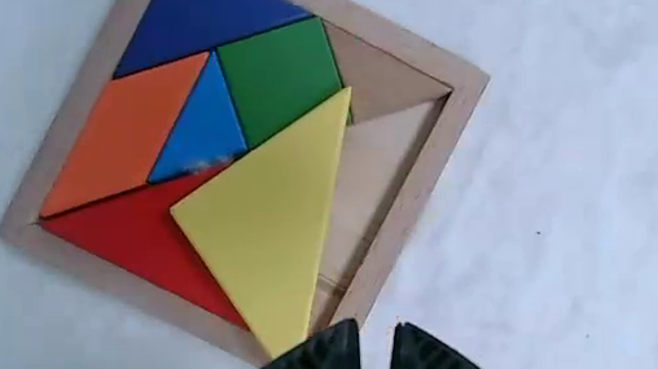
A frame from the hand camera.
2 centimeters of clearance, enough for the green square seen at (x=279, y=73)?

no

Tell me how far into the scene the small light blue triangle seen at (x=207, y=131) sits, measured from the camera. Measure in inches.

7.4

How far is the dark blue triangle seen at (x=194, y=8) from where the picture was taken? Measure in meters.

0.190

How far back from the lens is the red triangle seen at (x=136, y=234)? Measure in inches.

7.5

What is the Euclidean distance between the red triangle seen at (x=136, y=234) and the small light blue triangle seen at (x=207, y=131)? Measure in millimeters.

41

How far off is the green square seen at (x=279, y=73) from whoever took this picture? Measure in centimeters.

19.1

